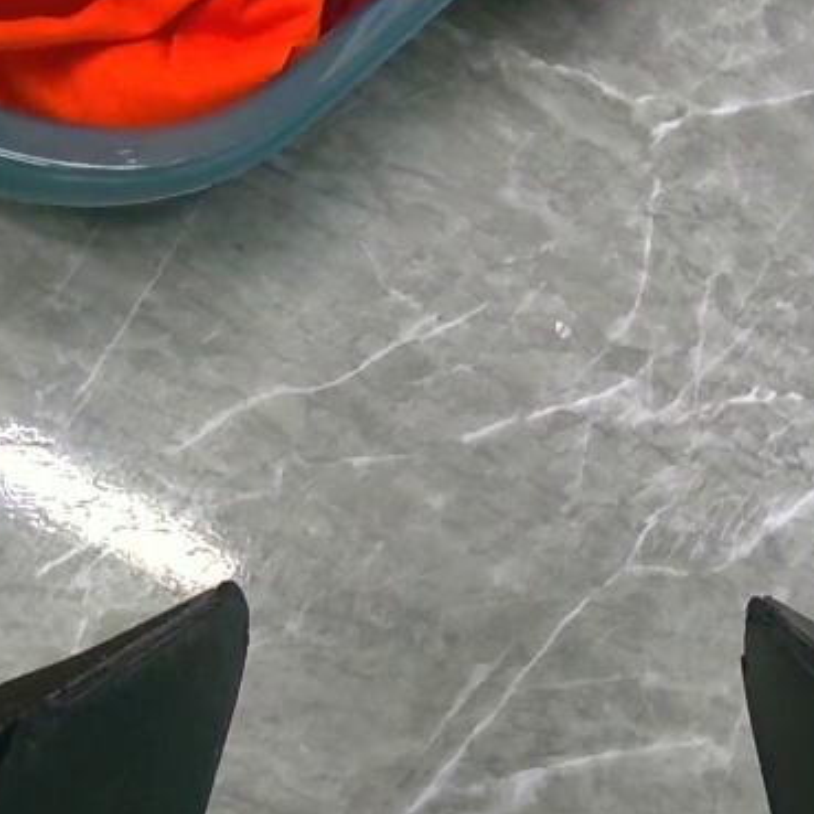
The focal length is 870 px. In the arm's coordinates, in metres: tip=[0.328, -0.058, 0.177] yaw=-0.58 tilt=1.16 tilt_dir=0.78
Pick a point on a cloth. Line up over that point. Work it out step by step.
Cloth: pixel (111, 51)
Spot straight below the gripper: (304, 658)
Offset right in the image ≈ -0.078 m
Offset up in the image ≈ 0.151 m
Image right, in the arm's axes = (cos(yaw), sin(yaw)) = (cos(-0.58), sin(-0.58)) = (0.836, -0.548)
Image up, in the arm's axes = (-sin(yaw), cos(yaw)) = (0.548, 0.836)
Move = offset right × image right + offset up × image up = -0.078 × (0.836, -0.548) + 0.151 × (0.548, 0.836) = (0.018, 0.169) m
Goal = tip + move = (0.328, -0.058) + (0.018, 0.169) = (0.346, 0.111) m
Length of the move = √(0.018² + 0.169²) = 0.170 m
Already lined up (within 0.02 m)? 0.170 ≥ 0.02, so no
